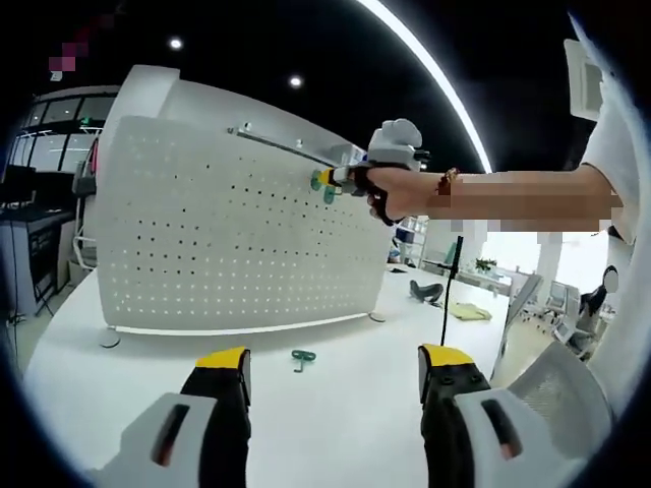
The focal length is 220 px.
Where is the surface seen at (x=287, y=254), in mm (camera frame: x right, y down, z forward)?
(-88, 12, 426)

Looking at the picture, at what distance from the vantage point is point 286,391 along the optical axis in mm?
263

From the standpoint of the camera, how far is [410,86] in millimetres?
2073

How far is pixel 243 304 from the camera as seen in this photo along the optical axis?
387 mm

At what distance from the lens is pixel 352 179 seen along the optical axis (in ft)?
1.03

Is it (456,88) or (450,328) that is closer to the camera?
(450,328)

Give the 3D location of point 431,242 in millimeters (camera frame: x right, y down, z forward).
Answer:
(2327, -146, 4591)

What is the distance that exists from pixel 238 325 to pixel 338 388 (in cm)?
23.0

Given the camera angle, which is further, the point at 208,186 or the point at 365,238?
the point at 365,238

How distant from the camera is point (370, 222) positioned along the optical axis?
0.56 metres

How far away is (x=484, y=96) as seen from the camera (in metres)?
1.64

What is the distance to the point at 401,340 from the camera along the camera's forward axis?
503 mm

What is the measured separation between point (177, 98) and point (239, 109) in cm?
91.3

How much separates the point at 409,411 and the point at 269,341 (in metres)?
0.29

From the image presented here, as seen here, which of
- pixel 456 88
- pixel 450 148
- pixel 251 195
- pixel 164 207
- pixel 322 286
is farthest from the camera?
pixel 450 148

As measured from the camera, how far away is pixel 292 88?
247.8cm

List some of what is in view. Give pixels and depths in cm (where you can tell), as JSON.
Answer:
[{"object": "green hook", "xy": [316, 181]}, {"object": "white table", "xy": [336, 406], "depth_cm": 25.1}, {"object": "white perforated mounting plate", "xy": [224, 234], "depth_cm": 33.8}, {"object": "yellow-green cloth", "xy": [468, 311], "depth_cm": 78.9}]

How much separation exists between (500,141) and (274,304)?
13.097 feet
